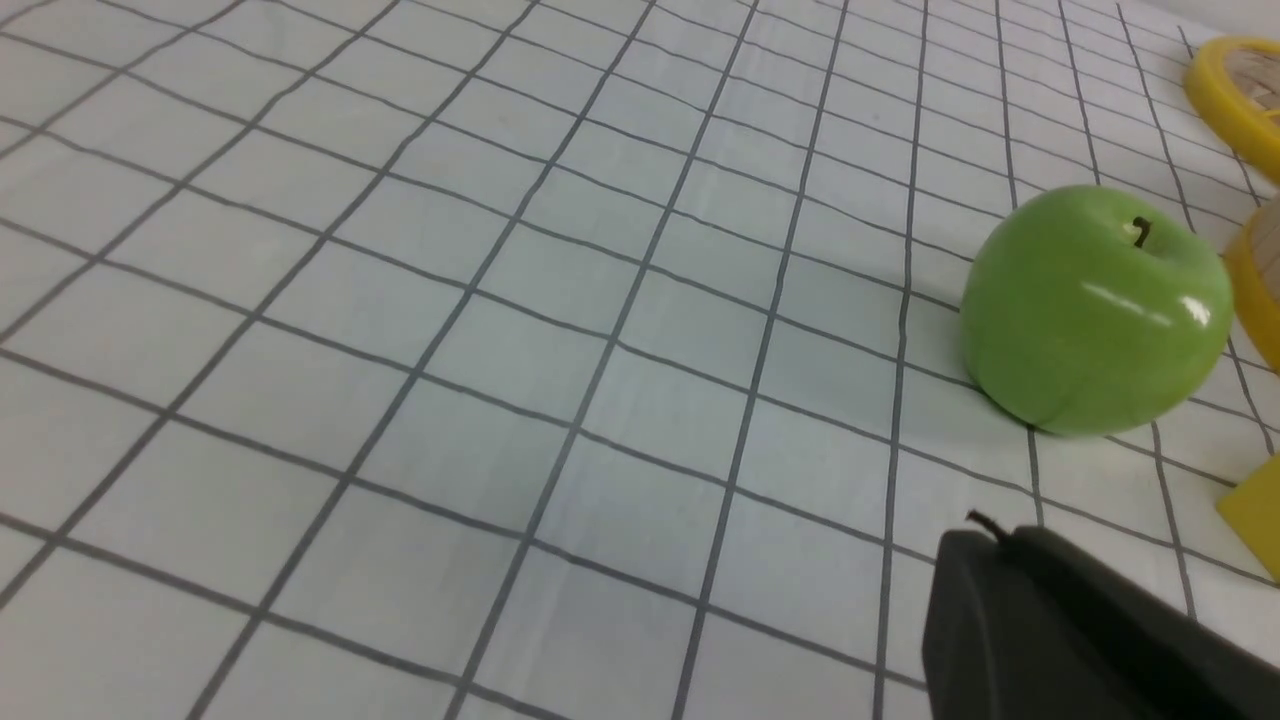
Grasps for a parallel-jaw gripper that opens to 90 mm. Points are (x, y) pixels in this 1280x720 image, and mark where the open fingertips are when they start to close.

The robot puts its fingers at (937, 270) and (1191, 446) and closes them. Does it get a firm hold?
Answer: No

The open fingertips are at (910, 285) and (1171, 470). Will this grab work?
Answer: No

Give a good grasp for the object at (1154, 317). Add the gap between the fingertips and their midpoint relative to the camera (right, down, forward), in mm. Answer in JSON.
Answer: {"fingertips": [[969, 236], [1211, 400]], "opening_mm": 90, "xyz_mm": [144, -19, 297]}

